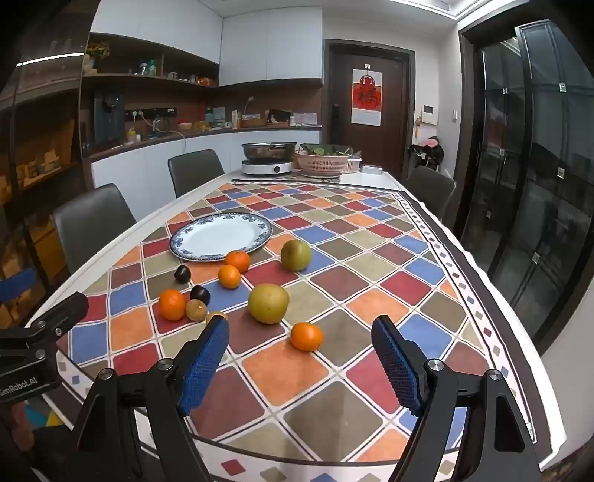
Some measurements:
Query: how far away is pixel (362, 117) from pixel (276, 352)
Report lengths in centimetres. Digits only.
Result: 257
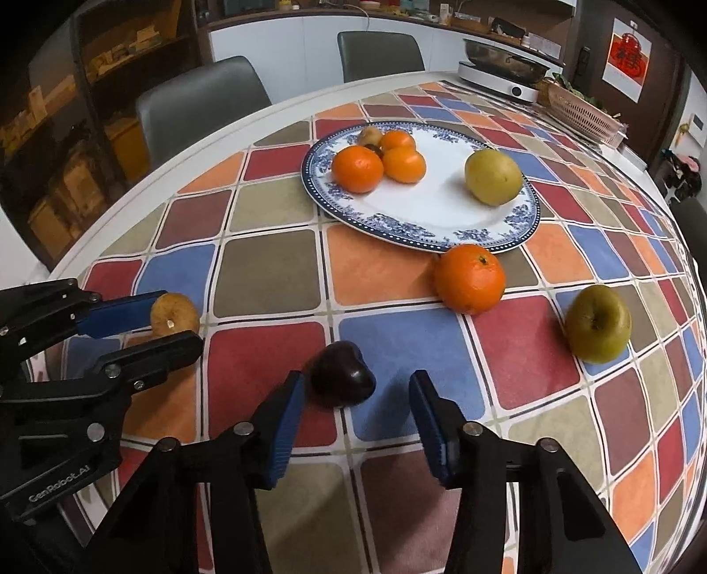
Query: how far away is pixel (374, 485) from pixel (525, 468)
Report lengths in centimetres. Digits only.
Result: 7
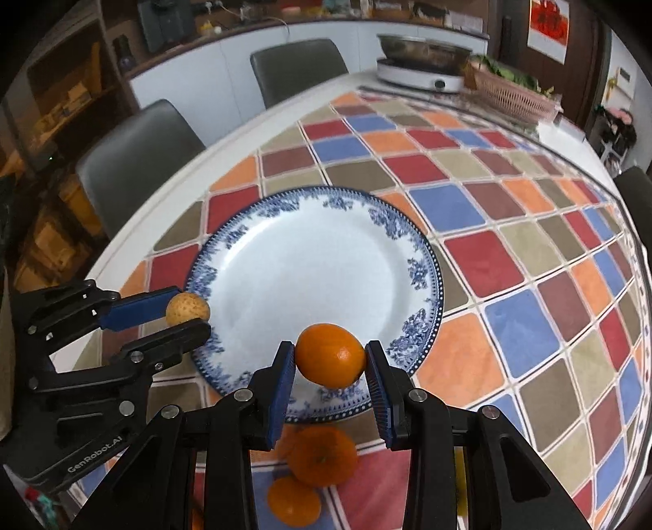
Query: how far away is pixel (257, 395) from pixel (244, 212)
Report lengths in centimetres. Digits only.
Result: 20
